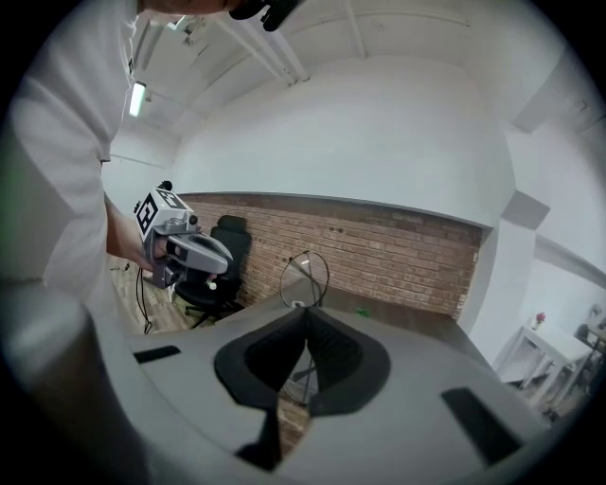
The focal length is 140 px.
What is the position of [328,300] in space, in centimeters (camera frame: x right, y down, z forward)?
(13.6, 39.5, 83.9)

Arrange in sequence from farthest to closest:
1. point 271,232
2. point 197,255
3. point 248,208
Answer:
point 248,208, point 271,232, point 197,255

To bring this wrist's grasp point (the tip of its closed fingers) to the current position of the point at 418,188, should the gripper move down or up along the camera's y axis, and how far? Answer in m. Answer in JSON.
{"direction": "up", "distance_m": 0.352}

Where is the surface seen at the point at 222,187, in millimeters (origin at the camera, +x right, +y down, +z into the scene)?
(-1036, -625, 1582)

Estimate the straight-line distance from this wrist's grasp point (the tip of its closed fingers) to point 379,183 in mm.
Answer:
943

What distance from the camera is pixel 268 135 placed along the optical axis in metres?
1.25

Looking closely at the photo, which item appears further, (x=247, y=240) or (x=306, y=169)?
(x=247, y=240)

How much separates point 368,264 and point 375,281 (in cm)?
13.4

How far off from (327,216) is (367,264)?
1.573 feet

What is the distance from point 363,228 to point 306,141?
84.3 cm

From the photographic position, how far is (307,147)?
1.05m

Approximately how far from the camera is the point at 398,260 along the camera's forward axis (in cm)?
87.7

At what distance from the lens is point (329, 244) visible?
1.11 metres

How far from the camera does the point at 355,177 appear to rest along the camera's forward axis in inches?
35.01

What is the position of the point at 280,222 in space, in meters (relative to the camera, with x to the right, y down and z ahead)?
(-0.238, -0.142, 1.322)

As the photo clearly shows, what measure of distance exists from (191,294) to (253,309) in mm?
872

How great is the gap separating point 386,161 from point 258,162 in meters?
1.15

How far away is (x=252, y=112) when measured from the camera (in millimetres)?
1409

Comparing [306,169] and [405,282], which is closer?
[405,282]

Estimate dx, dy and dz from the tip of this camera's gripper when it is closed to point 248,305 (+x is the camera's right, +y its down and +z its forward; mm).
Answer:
(-674, 756, 1424)

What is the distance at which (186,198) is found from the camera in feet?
8.30

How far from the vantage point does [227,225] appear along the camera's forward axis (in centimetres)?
149.6

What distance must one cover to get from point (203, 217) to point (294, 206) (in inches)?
70.89

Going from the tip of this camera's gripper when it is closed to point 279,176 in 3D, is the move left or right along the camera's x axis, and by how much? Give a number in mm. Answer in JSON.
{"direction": "left", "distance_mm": 221}

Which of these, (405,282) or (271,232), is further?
(271,232)

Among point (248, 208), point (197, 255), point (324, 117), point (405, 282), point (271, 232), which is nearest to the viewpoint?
point (197, 255)

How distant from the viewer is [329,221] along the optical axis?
110.7 centimetres
